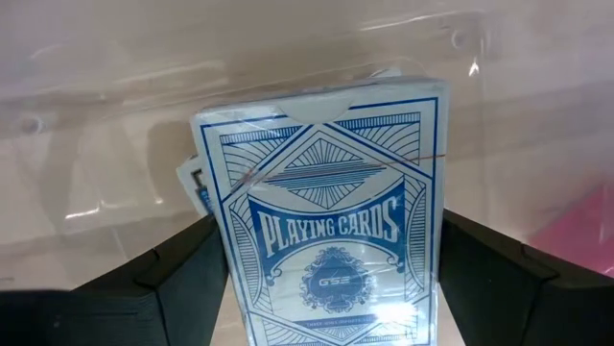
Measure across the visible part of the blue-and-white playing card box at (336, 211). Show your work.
True size ~ 6.4 cm
Edges: (215, 213), (441, 211)
Size in the image = sqrt((441 - 215)**2 + (213 - 211)**2) = 226 px
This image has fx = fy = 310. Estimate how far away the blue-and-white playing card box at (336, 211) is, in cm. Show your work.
Distance = focal length * true size / size in the image = 310 * 6.4 / 226 = 8.8 cm
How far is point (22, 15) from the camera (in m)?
0.112
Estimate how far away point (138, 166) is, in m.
0.130
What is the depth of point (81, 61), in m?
0.117
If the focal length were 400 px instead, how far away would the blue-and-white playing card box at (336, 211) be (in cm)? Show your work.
Distance = focal length * true size / size in the image = 400 * 6.4 / 226 = 11.3 cm
